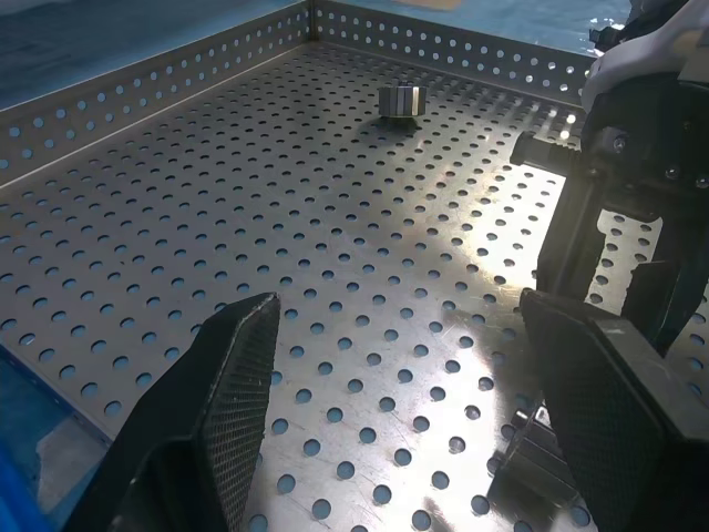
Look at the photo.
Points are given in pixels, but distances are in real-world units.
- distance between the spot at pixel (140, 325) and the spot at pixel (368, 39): 0.351 metres
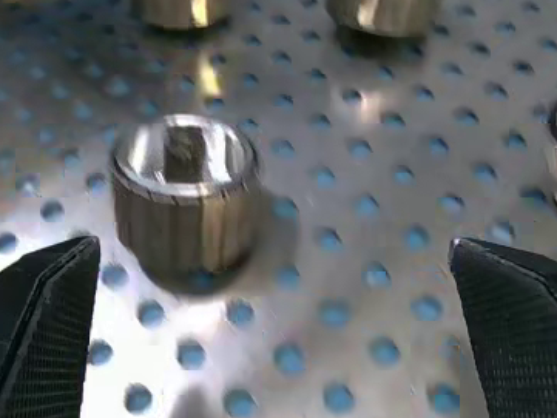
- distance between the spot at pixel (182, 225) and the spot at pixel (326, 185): 0.047 metres
